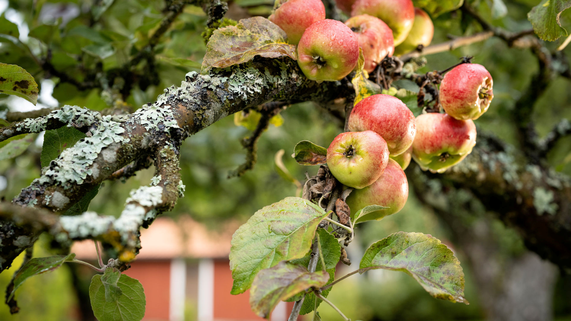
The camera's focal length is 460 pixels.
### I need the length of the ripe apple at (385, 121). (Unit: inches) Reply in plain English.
That's around 2.6 inches.

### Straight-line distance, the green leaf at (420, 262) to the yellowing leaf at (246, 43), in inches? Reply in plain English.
It comes to 10.5 inches.

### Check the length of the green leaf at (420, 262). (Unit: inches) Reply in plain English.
Around 3.4 inches long.

